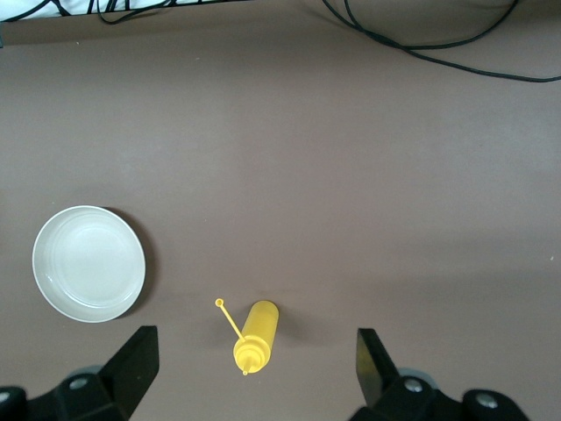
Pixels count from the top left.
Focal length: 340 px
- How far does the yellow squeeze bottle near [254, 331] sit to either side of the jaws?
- The lateral shift required before the jaws line up with the yellow squeeze bottle near [254, 331] is 2.3cm left.
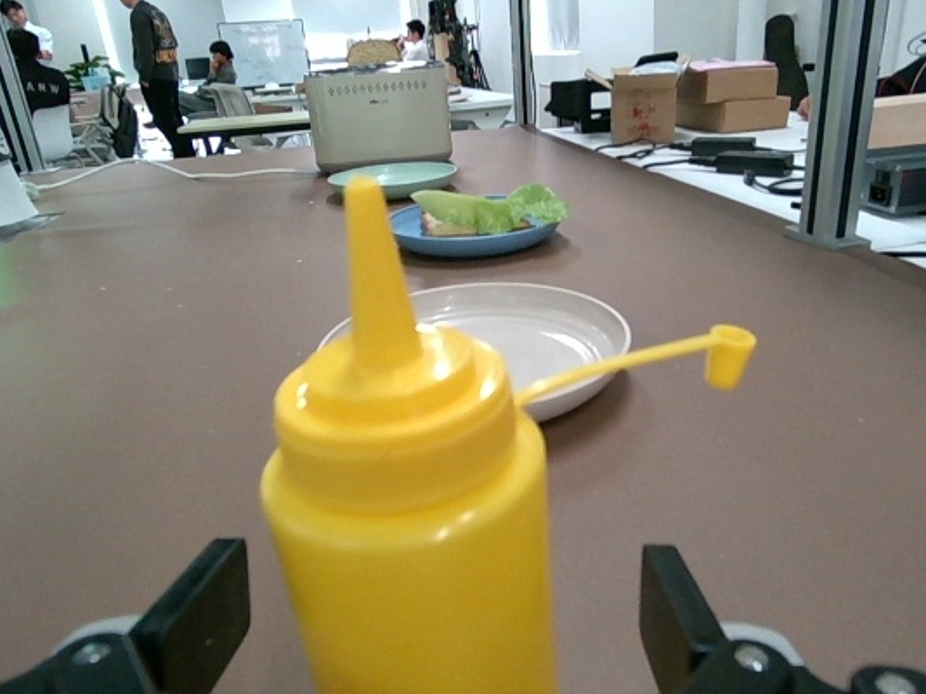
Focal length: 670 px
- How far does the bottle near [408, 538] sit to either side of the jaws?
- The lateral shift required before the jaws line up with the bottle near [408, 538] is 0.2cm left.
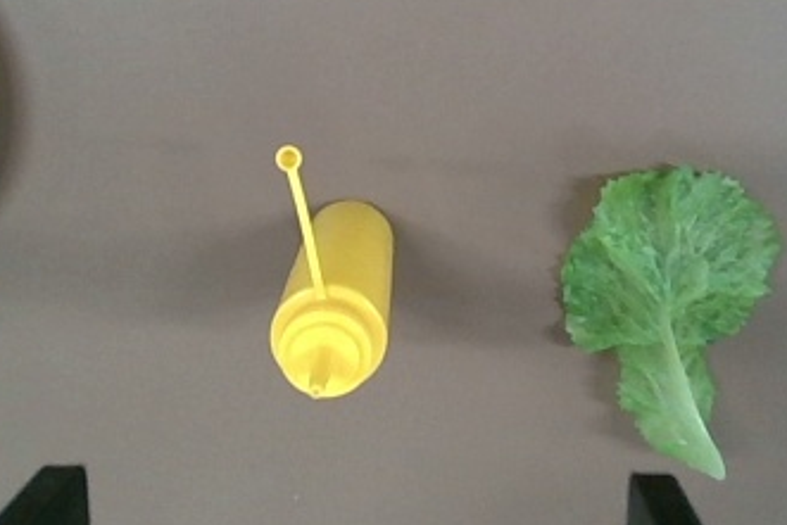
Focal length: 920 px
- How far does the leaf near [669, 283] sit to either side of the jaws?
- The lateral shift required before the jaws line up with the leaf near [669, 283] is 14.5cm right.
